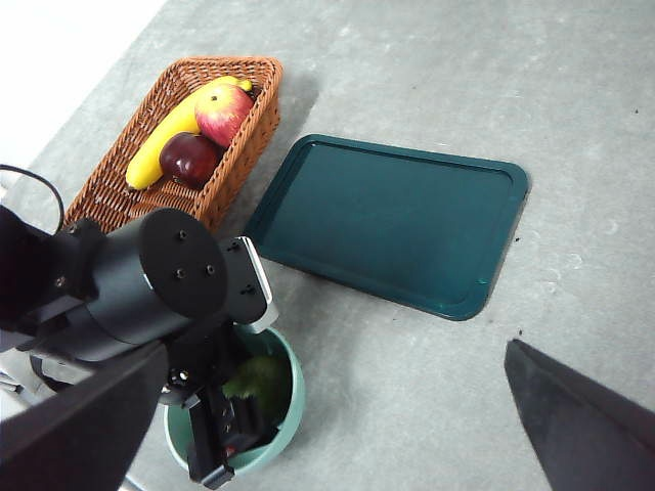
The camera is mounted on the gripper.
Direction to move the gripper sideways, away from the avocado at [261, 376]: right.
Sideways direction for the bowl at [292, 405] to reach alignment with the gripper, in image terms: right.
